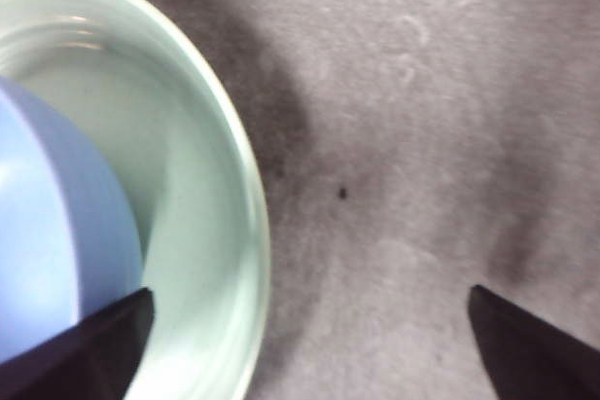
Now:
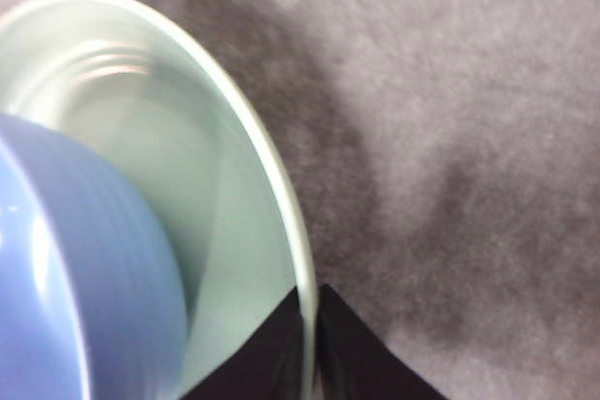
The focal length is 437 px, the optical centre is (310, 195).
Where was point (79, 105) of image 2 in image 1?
out of view
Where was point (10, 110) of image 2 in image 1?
out of view
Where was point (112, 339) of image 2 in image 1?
out of view
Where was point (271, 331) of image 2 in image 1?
on the gripper
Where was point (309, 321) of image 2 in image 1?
moved
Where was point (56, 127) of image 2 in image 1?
out of view
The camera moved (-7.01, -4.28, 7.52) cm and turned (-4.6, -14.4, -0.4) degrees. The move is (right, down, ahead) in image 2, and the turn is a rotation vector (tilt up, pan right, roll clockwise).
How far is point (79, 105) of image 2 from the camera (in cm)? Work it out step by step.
Same point in image 1: out of view, so can't triangulate
Depth ≈ 15.8 cm
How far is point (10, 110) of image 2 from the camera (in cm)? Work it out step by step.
Same point in image 1: out of view, so can't triangulate
Depth ≈ 16.4 cm
